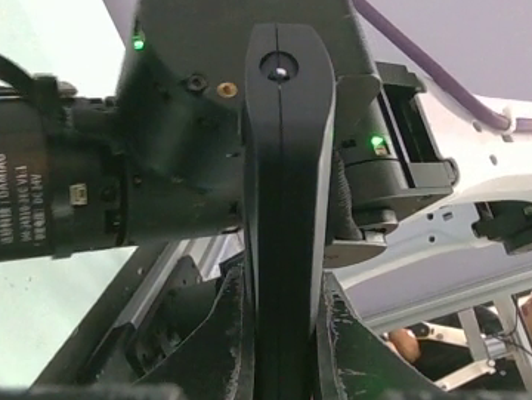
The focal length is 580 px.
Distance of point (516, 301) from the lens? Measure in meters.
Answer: around 1.034 meters
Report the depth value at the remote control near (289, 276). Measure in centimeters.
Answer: around 9.3 centimeters
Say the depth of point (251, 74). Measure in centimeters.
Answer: around 8.8 centimeters
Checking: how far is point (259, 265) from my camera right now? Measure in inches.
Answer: around 3.6 inches
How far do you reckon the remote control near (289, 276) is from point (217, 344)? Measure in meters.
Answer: around 0.016 meters
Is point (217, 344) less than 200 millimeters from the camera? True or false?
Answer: true
